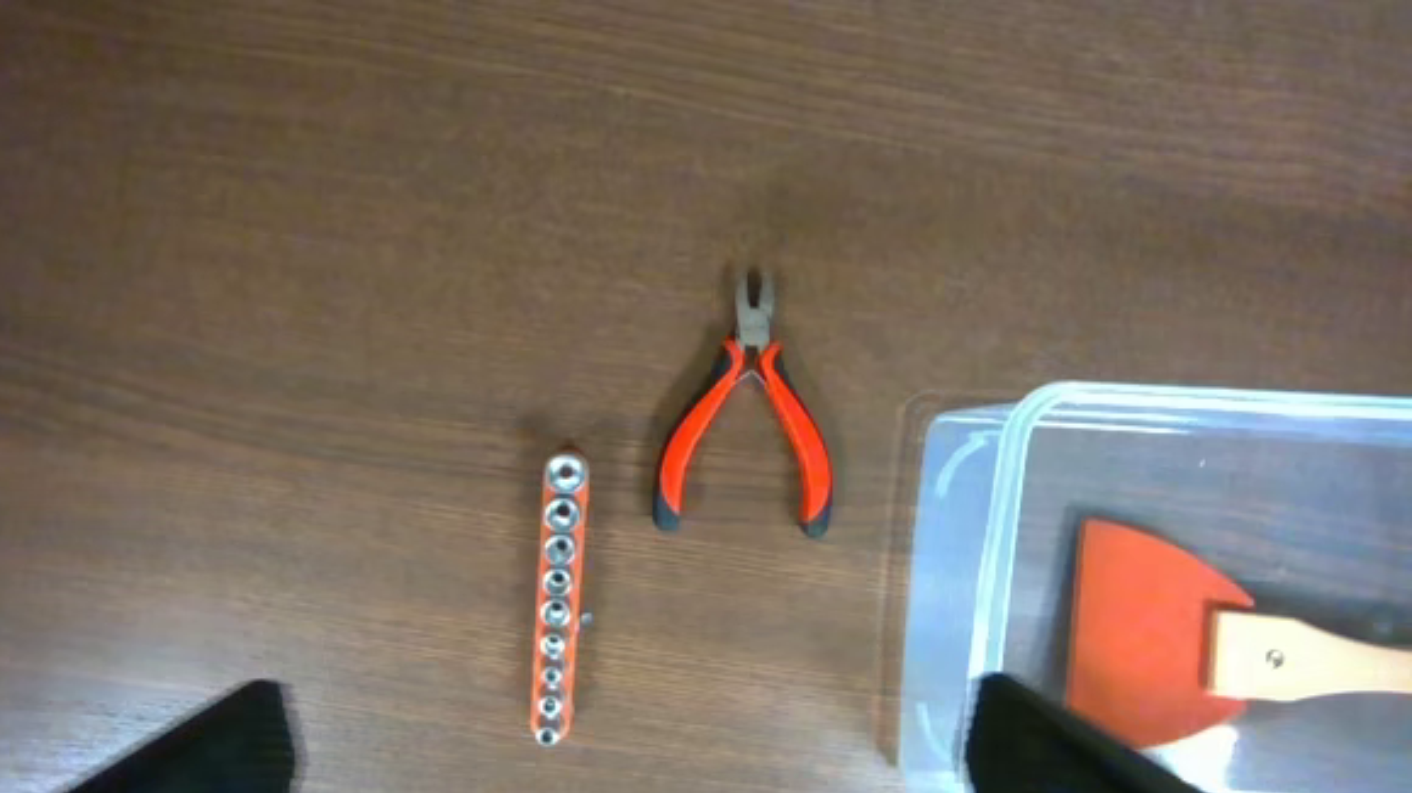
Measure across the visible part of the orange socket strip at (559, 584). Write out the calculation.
True size ≈ 12.3 cm
Edge pixels: (550, 745), (567, 452)
Apparent size = √((567 - 550)² + (745 - 452)²) = 293 px
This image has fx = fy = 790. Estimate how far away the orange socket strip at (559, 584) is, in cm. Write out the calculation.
Depth = focal length · true size / apparent size = 790 · 12.3 / 293 = 33.2 cm
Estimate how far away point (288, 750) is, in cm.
9.5
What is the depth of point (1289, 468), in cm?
33.7
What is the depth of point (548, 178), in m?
0.329
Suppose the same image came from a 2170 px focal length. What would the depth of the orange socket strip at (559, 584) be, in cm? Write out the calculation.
Depth = focal length · true size / apparent size = 2170 · 12.3 / 293 = 91.1 cm
